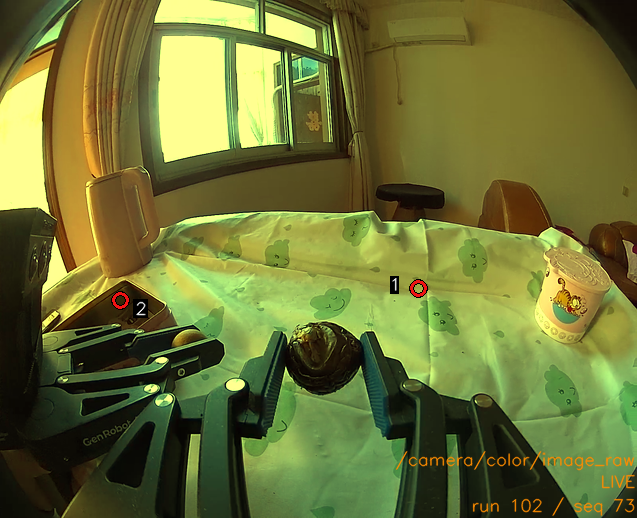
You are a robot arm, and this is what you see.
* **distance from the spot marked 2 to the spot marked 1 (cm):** 41.7
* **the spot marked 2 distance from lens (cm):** 26.6
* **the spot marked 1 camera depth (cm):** 29.5
